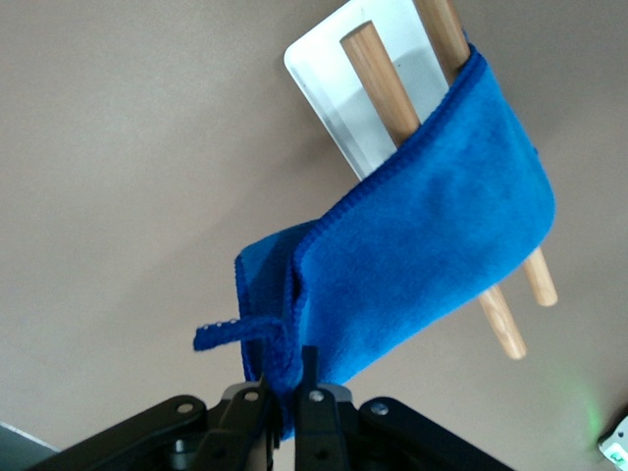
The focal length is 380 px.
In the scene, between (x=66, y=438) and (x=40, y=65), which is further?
(x=66, y=438)

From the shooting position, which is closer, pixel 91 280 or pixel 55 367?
pixel 91 280

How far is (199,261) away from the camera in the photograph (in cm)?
35.3

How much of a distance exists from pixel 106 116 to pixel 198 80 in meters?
0.076

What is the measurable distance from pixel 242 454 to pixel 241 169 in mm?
255

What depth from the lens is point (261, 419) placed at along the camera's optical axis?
0.355ft

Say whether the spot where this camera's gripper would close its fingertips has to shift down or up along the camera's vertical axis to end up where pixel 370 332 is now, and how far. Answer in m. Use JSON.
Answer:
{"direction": "up", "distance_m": 0.021}

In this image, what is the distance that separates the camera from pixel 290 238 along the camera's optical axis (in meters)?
0.167

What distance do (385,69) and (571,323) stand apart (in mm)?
416

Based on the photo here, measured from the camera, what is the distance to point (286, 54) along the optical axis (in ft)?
0.876

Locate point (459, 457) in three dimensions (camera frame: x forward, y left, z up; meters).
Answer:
(0.091, -0.034, -0.053)

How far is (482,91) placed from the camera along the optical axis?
0.177 meters

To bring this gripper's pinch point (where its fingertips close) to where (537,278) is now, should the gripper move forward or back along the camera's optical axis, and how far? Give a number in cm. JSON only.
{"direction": "forward", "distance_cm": 10.3}

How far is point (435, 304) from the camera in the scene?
0.600 ft

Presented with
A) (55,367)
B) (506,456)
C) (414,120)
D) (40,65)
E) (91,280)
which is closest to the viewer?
(414,120)

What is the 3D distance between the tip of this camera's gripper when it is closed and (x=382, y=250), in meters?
0.070

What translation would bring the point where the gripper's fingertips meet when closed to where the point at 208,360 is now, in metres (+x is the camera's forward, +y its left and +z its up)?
(0.251, 0.108, -0.070)

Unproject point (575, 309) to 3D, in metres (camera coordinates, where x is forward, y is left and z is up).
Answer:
(0.423, -0.290, -0.078)

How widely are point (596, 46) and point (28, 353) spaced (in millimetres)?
585

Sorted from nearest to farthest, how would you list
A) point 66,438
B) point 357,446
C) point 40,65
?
point 357,446
point 40,65
point 66,438

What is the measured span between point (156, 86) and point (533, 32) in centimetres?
28.1

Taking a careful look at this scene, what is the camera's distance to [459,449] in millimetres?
94

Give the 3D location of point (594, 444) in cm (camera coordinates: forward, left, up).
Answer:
(56.2, -41.2, -30.4)

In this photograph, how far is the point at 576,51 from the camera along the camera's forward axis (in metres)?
0.289

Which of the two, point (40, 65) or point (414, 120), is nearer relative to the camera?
point (414, 120)

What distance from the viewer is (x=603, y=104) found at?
1.020 ft

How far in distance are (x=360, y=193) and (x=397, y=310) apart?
5.6cm
